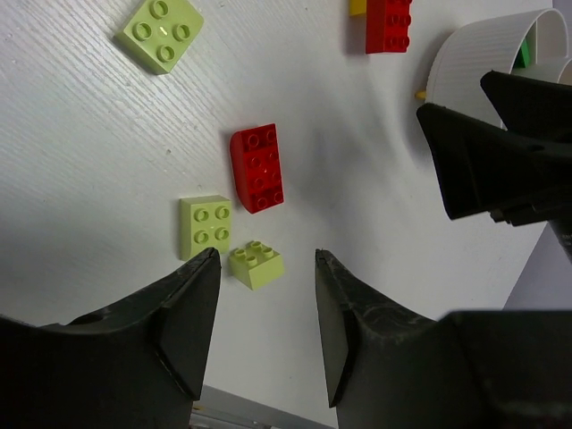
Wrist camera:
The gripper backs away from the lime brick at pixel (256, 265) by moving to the right.
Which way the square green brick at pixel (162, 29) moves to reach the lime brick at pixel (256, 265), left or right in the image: right.
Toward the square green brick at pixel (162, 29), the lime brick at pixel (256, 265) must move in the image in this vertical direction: up.
